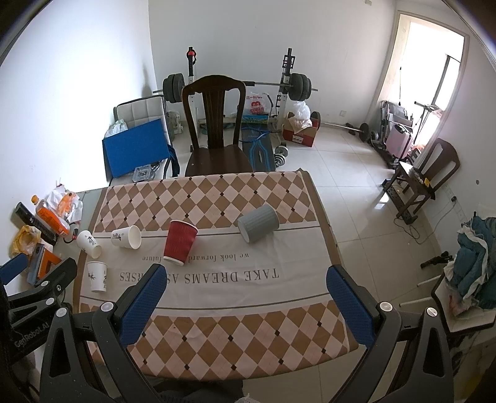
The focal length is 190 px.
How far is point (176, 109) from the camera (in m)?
2.09
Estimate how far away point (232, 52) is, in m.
1.61
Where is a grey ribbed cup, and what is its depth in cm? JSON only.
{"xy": [259, 223], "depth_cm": 53.4}
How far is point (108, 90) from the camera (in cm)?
89.1
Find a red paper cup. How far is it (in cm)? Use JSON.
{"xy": [181, 235], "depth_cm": 51.2}
